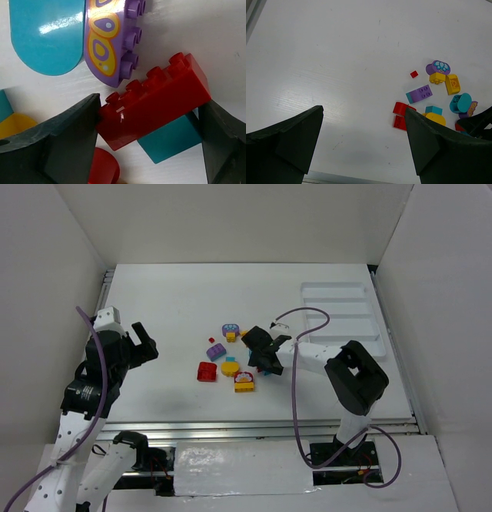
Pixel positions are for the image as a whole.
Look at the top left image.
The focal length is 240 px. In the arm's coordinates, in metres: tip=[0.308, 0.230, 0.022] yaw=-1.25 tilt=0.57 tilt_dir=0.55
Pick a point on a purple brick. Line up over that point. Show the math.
Purple brick: at (110, 17)
Where the gripper would land: (149, 101)
Gap right in the image ≈ -0.013 m
Gap up in the image ≈ 0.053 m
Image right, in the arm's axes = (cos(yaw), sin(yaw)) = (cos(-1.25), sin(-1.25)) = (0.315, -0.949)
Image up, in the arm's axes = (-sin(yaw), cos(yaw)) = (0.949, 0.315)
Move = gap right × image right + gap up × image up = -0.013 × (0.315, -0.949) + 0.053 × (0.949, 0.315) = (0.046, 0.029) m
Goal = tip + move = (0.308, 0.230) + (0.046, 0.029) = (0.354, 0.259) m
Length of the move = √(0.046² + 0.029²) = 0.054 m
Lined up to begin with (within 0.02 m)? 0.054 ≥ 0.02, so no
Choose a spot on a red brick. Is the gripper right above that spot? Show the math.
Red brick: at (153, 103)
Where the gripper would land: (149, 101)
Gap right in the image ≈ 0.007 m
Gap up in the image ≈ 0.010 m
Image right, in the arm's axes = (cos(yaw), sin(yaw)) = (cos(-1.25), sin(-1.25)) = (0.315, -0.949)
Image up, in the arm's axes = (-sin(yaw), cos(yaw)) = (0.949, 0.315)
Move = gap right × image right + gap up × image up = 0.007 × (0.315, -0.949) + 0.010 × (0.949, 0.315) = (0.012, -0.003) m
Goal = tip + move = (0.308, 0.230) + (0.012, -0.003) = (0.320, 0.227) m
Length of the move = √(0.012² + (-0.003)²) = 0.012 m
Lined up (within 0.02 m)? 0.012 < 0.02, so yes
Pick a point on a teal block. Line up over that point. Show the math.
Teal block: at (170, 141)
Where the gripper would land: (149, 101)
Gap right in the image ≈ 0.015 m
Gap up in the image ≈ -0.015 m
Image right, in the arm's axes = (cos(yaw), sin(yaw)) = (cos(-1.25), sin(-1.25)) = (0.315, -0.949)
Image up, in the arm's axes = (-sin(yaw), cos(yaw)) = (0.949, 0.315)
Move = gap right × image right + gap up × image up = 0.015 × (0.315, -0.949) + (-0.015) × (0.949, 0.315) = (-0.010, -0.019) m
Goal = tip + move = (0.308, 0.230) + (-0.010, -0.019) = (0.298, 0.211) m
Length of the move = √((-0.010)² + (-0.019)²) = 0.021 m
Lined up to begin with (within 0.02 m)? 0.021 ≥ 0.02, so no
